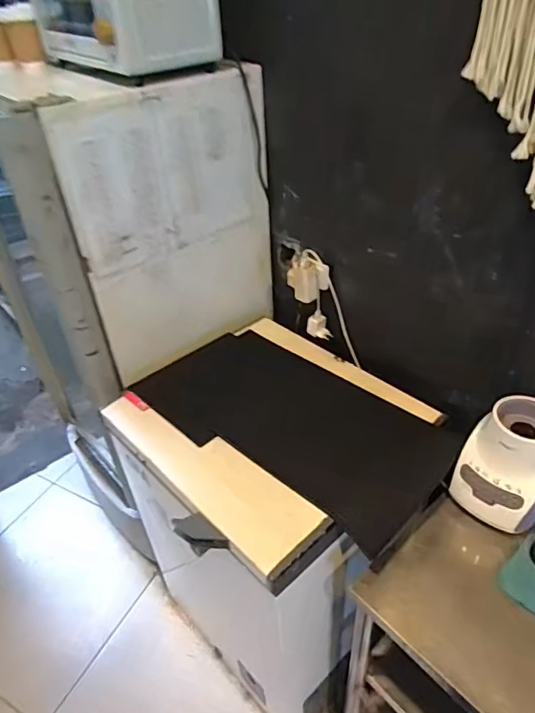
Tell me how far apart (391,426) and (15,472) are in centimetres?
174.1

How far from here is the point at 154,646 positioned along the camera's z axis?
150.8cm

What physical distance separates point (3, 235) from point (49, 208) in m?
0.638

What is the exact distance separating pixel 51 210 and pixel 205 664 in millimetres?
1293

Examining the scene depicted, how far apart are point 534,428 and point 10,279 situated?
1.494 m

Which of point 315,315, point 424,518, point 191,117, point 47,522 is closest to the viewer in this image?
point 424,518

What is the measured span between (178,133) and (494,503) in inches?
36.30

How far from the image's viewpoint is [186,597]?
60.92 inches

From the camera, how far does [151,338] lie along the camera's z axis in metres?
1.179

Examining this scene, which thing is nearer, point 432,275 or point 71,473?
point 432,275

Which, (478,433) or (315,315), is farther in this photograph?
(315,315)

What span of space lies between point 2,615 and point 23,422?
0.872 m

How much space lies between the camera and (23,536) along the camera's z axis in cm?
189.2

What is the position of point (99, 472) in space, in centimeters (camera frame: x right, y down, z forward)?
(-58.1, 40.4, 176.1)

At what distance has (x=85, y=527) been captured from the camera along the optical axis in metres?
1.905

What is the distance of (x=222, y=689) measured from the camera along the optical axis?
56.01 inches

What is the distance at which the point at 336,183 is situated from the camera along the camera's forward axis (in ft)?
3.518

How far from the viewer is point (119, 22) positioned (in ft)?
2.854

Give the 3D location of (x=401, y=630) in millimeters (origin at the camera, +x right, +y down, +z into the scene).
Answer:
(229, 470, 850)

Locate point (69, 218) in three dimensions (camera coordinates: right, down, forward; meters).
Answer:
(-0.370, -0.259, 0.961)

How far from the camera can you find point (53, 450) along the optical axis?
2.294m

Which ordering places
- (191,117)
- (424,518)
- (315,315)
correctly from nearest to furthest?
(424,518), (191,117), (315,315)

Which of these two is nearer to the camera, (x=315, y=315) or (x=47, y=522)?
(x=315, y=315)
